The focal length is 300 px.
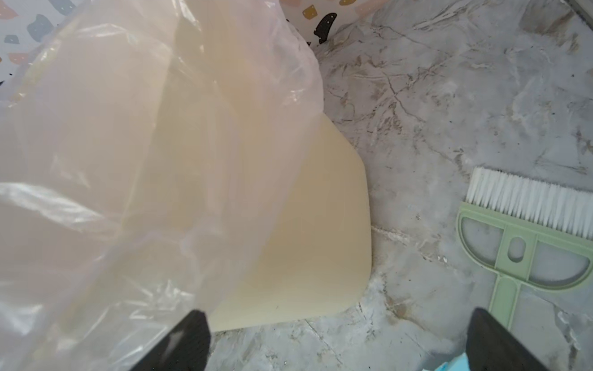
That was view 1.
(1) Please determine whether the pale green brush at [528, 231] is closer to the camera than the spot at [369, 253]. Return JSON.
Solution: {"result": true}
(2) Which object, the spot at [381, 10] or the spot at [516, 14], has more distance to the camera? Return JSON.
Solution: {"result": "spot at [381, 10]"}
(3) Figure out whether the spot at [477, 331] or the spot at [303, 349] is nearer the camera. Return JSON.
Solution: {"result": "spot at [477, 331]"}
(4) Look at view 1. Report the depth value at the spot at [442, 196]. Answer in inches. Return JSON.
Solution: {"result_in": 11.8}
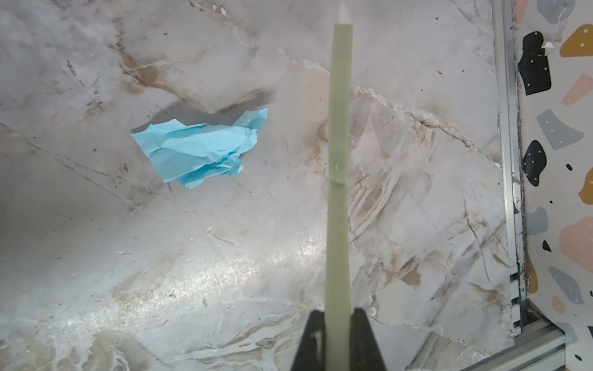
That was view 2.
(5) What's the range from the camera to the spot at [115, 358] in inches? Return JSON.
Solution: {"result_in": 10.3}
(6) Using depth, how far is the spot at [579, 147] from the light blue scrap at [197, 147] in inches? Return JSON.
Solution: {"result_in": 13.1}
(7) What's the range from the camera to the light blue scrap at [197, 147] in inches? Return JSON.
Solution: {"result_in": 8.5}
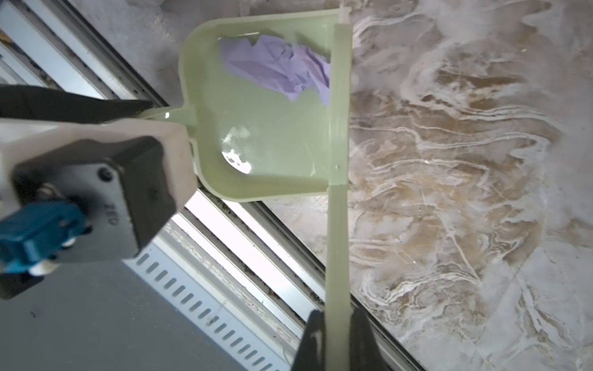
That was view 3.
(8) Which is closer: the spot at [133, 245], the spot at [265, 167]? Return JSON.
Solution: {"result": "spot at [133, 245]"}
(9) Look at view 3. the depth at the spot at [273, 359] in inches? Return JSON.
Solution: {"result_in": 13.4}
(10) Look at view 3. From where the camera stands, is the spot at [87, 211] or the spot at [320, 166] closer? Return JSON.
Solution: {"result": "spot at [87, 211]"}
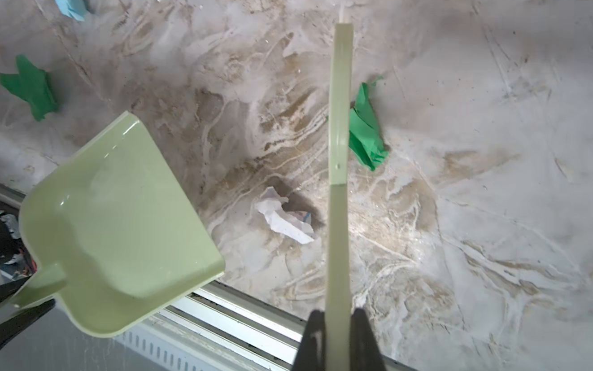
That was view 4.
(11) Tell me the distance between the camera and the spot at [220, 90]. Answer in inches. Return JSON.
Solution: {"result_in": 12.0}
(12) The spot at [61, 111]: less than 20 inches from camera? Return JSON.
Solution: {"result": true}
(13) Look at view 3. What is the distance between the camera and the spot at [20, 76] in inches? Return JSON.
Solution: {"result_in": 10.4}
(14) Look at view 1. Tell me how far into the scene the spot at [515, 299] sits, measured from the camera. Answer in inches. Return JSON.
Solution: {"result_in": 9.5}
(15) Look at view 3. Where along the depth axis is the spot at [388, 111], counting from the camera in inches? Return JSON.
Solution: {"result_in": 8.9}
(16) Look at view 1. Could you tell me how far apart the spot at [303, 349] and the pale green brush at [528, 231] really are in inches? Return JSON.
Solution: {"result_in": 9.9}
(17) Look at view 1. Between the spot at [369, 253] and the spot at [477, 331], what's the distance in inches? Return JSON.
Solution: {"result_in": 9.2}
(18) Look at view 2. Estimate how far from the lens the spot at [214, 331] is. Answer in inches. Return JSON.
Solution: {"result_in": 10.5}
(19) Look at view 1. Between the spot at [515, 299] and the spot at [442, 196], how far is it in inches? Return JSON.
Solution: {"result_in": 4.1}
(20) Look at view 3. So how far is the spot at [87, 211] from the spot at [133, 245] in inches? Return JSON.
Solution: {"result_in": 0.6}
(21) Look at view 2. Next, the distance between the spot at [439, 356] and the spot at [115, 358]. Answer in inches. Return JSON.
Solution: {"result_in": 11.2}
